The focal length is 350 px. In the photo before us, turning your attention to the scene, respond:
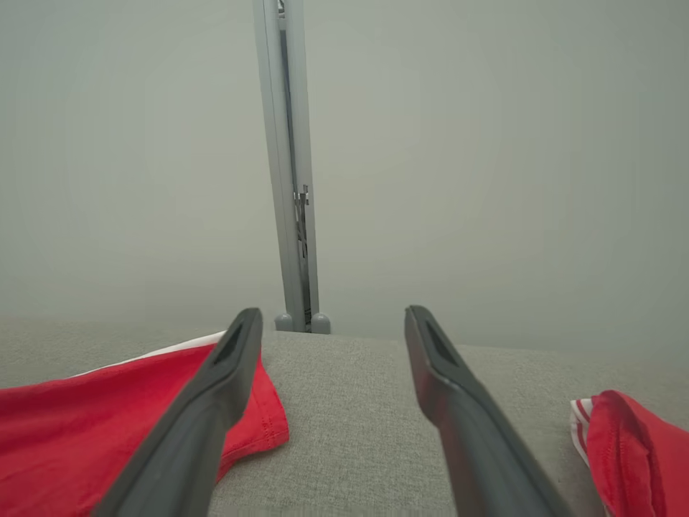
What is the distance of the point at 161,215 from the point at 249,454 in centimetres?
60.1

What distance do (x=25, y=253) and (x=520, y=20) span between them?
3.579 feet

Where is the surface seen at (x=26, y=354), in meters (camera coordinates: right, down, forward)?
(-0.372, 0.111, 0.378)

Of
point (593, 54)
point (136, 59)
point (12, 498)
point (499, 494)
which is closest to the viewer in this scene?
point (499, 494)

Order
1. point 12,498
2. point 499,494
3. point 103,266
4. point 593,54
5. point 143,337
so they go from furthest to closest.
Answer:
point 103,266
point 593,54
point 143,337
point 12,498
point 499,494

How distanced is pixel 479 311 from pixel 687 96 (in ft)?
1.38

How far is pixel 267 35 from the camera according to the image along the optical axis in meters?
0.58

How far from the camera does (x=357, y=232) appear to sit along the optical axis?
656 mm

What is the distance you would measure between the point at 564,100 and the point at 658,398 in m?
0.42

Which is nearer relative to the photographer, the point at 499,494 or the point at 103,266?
the point at 499,494

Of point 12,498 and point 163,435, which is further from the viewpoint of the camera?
point 12,498

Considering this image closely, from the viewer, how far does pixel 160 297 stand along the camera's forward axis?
76.6 cm

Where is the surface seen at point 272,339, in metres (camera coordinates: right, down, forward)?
(-0.087, 0.097, 0.409)

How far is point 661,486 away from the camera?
17.0 centimetres

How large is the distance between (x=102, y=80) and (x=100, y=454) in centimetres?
66.9

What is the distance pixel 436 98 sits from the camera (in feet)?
1.85

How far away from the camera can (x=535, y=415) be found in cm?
28.1

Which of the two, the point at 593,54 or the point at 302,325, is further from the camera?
the point at 302,325

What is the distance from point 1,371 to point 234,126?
0.48 m

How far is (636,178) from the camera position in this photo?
0.54 metres

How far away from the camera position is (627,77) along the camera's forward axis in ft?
1.66

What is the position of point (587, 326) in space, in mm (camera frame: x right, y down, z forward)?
(426, 120, 625)

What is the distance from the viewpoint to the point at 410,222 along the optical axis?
63.2cm
